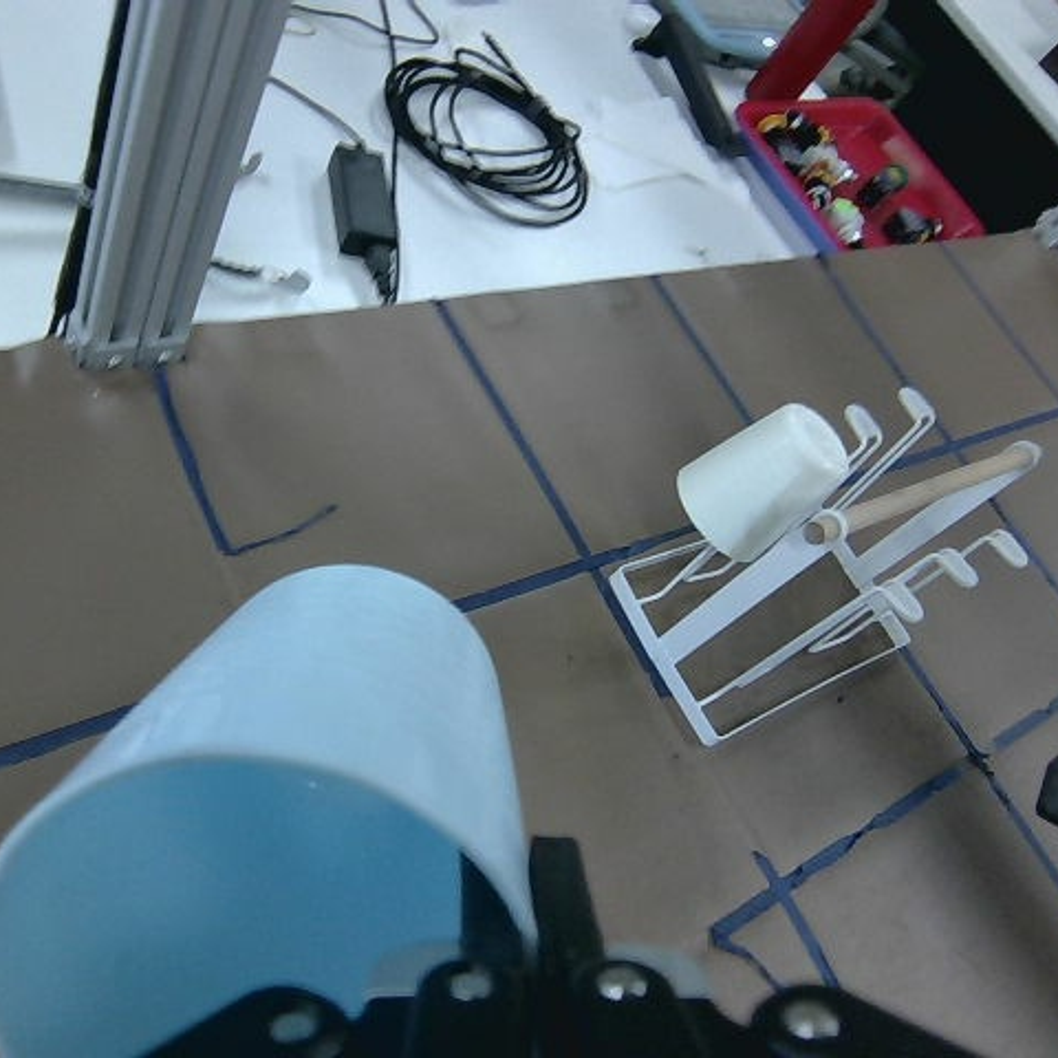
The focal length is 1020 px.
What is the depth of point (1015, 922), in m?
0.681
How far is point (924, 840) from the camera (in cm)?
69.4
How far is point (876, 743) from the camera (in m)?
0.731
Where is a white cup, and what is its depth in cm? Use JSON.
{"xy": [770, 474], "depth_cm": 60.4}
